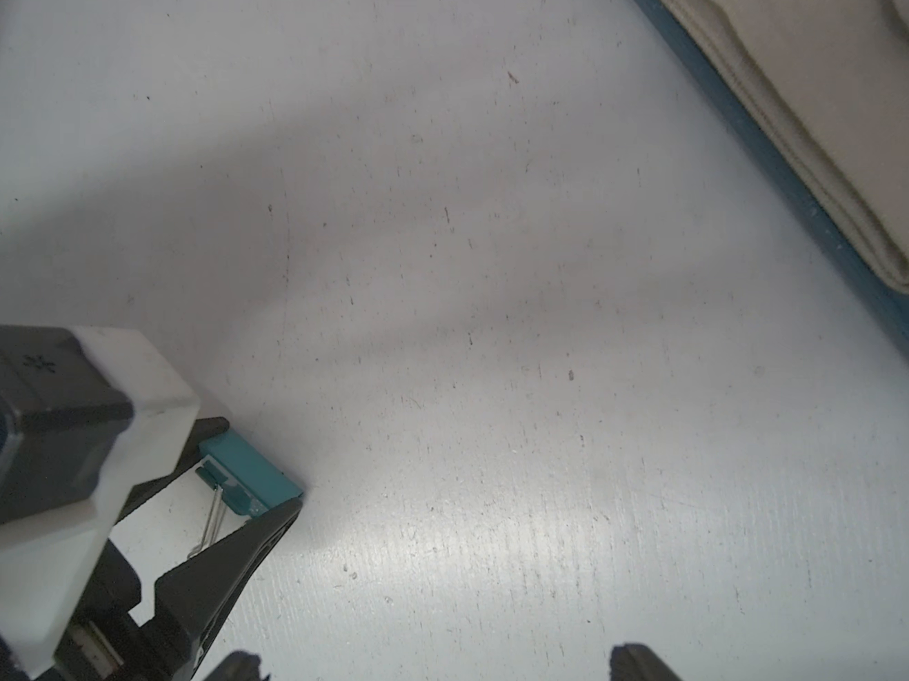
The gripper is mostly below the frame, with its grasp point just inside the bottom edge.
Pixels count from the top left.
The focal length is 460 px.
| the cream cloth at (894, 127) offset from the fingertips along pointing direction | 8.9 cm |
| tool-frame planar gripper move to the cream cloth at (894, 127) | right 13.9 cm and up 9.3 cm |
